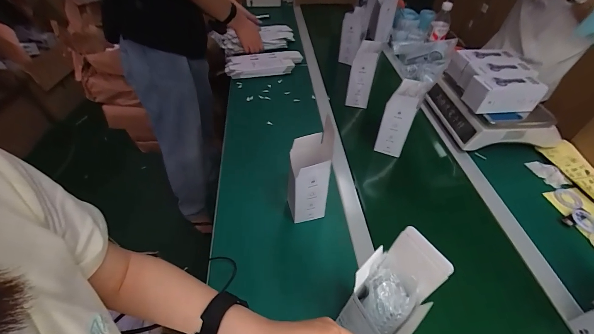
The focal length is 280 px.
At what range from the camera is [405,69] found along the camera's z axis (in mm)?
1093

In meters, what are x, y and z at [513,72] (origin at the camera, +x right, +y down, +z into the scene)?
(0.568, -0.249, 0.737)

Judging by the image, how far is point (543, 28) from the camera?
2.745 feet

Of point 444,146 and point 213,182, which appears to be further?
point 213,182

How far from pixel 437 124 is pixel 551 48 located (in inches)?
16.63

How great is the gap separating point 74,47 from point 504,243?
173.9cm

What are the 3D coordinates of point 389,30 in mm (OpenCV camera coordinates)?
(417, -615, 1263)

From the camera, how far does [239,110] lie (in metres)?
0.961

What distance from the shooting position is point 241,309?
321 mm

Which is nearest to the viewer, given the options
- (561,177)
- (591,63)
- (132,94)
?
(561,177)

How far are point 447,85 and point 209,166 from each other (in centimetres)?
107.8

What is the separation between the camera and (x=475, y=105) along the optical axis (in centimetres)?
73.1

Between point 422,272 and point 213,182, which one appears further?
point 213,182

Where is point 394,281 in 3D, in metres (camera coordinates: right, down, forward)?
(0.127, 0.149, 0.366)

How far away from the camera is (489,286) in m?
0.614

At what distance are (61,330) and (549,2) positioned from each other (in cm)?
121.4

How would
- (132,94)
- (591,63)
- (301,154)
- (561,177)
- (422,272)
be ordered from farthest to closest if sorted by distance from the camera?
(132,94) > (591,63) > (561,177) > (301,154) > (422,272)

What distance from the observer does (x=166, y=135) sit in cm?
109.4

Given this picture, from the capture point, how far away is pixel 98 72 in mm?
1286

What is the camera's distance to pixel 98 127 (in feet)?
6.172

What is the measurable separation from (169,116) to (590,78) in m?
1.456

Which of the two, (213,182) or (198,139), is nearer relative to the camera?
(198,139)

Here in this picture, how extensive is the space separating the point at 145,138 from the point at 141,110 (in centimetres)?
27.5
